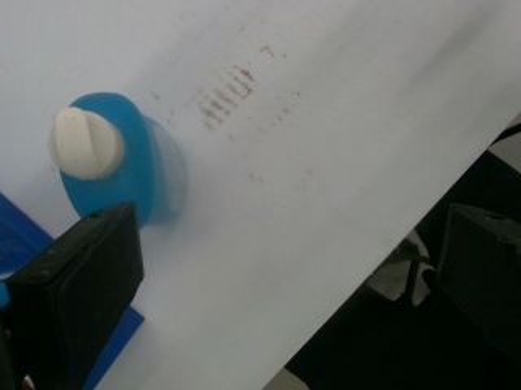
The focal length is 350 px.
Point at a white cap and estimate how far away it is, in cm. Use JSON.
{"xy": [85, 143], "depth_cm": 16.4}
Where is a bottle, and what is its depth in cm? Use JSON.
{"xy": [116, 158], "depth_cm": 17.6}
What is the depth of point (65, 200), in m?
0.352
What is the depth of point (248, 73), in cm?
36.3
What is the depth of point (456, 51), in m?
0.378
